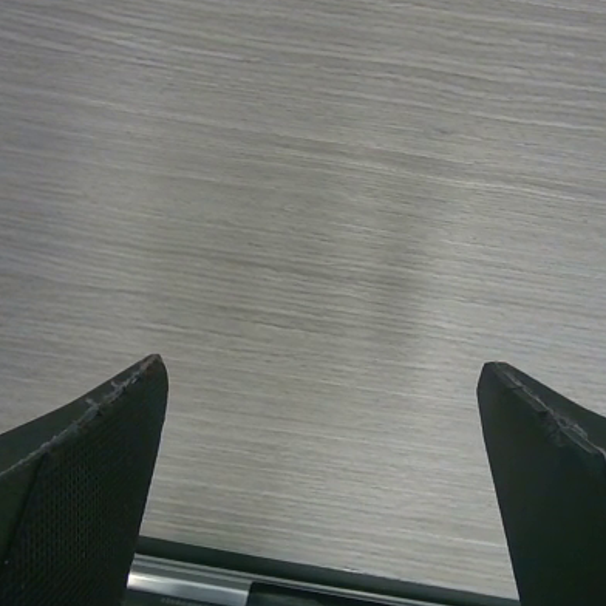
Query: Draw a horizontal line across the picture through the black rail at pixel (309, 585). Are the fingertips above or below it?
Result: Above.
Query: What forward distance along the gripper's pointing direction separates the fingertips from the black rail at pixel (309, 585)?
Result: Approximately 13 millimeters.
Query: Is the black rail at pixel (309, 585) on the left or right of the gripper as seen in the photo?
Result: Left.
